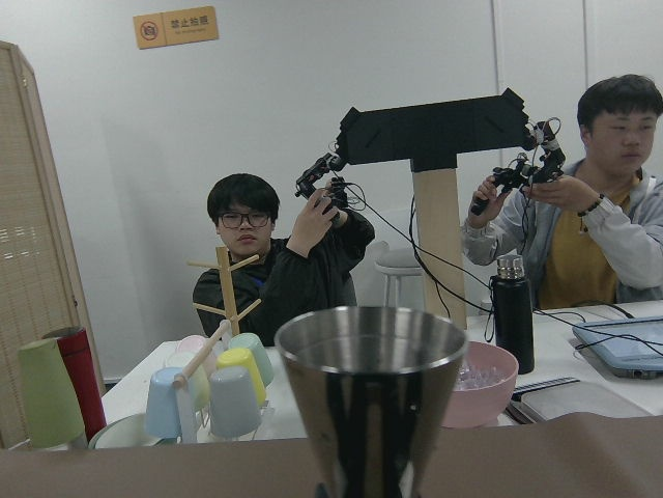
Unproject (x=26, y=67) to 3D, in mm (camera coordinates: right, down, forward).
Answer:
(-991, -596, 1554)

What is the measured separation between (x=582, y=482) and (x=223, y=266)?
0.664 metres

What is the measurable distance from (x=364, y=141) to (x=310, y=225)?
0.245 meters

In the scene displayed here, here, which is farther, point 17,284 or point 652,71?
point 652,71

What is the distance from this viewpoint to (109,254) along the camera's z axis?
262.3cm

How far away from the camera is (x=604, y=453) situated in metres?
0.482

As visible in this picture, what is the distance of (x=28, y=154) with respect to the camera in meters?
1.545

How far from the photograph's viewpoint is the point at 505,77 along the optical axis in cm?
236.9

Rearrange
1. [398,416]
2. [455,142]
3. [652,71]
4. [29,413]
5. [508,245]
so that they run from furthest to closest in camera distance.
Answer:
[652,71], [508,245], [455,142], [29,413], [398,416]

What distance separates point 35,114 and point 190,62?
1038mm

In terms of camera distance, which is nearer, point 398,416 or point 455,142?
point 398,416

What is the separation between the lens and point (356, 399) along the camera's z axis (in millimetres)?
187

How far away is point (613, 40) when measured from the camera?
2.300 metres

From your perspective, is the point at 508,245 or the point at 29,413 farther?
the point at 508,245

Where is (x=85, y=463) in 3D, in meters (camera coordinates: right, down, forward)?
(-0.221, 0.189, 0.430)

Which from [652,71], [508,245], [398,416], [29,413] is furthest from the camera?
[652,71]

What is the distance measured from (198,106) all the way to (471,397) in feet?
7.463

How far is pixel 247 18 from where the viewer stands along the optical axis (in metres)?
2.405

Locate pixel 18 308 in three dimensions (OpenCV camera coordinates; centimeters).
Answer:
(-100.1, 18.1, 153.2)

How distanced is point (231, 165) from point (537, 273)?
1.631 m

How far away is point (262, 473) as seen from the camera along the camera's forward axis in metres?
0.427

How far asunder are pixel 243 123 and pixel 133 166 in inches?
25.06

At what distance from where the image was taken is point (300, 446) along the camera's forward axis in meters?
0.474
